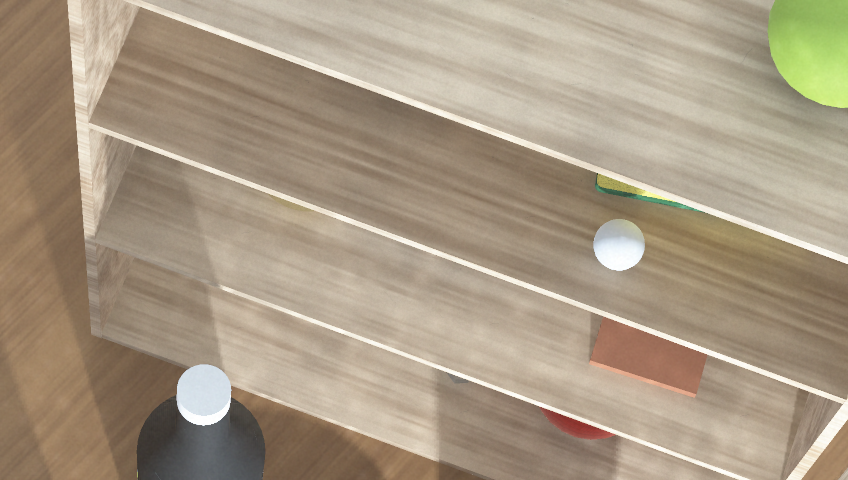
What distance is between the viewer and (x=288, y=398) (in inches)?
71.38

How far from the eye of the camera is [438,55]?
1.334 meters

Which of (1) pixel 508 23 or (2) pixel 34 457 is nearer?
(1) pixel 508 23

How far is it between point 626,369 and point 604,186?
188 millimetres

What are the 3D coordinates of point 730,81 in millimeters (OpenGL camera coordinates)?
(151, 78, -1343)

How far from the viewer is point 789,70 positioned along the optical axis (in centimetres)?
130.8

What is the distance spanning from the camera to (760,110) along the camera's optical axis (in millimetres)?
1339

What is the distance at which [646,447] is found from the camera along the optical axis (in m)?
1.823

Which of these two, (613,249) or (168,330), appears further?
(168,330)

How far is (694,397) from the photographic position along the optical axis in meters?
1.653

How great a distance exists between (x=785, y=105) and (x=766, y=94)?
11 mm

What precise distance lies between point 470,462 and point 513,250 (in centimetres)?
35.0

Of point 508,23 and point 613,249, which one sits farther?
point 613,249

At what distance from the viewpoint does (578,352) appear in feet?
5.436

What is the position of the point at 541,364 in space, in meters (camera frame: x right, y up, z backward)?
(0.071, -0.076, -1.652)

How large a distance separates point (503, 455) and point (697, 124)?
0.525 meters

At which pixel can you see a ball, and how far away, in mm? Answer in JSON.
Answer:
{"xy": [619, 244], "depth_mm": 1466}

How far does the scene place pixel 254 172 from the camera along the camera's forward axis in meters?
1.492
